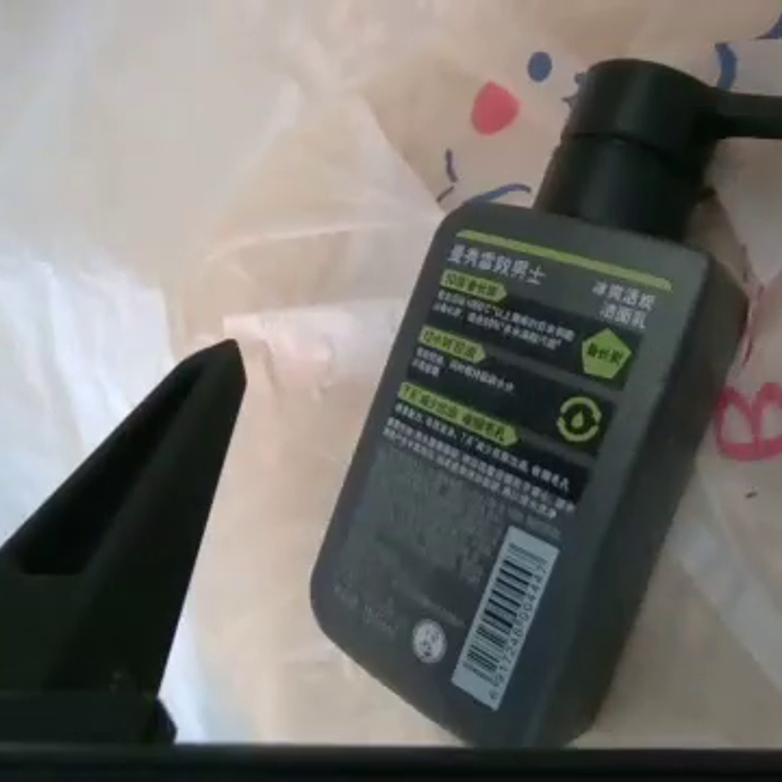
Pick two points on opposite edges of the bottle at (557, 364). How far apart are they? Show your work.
True size ≈ 13.5 cm
Endpoints: (428, 714), (667, 69)
Size in pixels = √((667 - 428)² + (714 - 69)²) = 688 px
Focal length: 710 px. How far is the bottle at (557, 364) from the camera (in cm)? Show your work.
Distance from the camera = focal length × true size / size in pixels = 710 × 13.5 / 688 = 13.9 cm
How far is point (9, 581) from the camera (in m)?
0.07
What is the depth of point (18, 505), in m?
0.26
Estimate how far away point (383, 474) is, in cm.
15.5
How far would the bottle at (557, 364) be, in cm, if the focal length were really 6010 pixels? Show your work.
Distance from the camera = focal length × true size / size in pixels = 6010 × 13.5 / 688 = 117.9 cm
